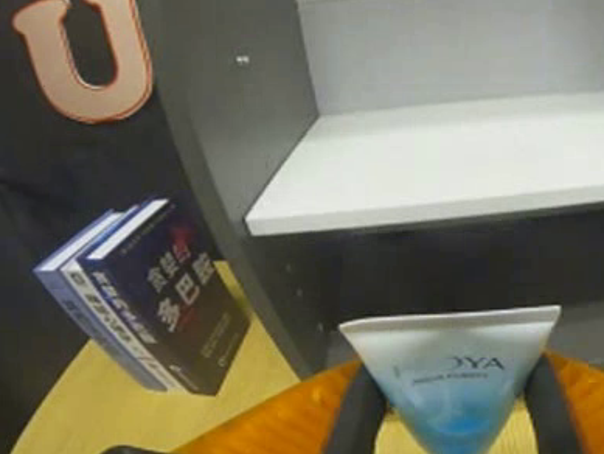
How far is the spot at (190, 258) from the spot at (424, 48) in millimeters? 367
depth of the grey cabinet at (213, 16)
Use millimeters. 302
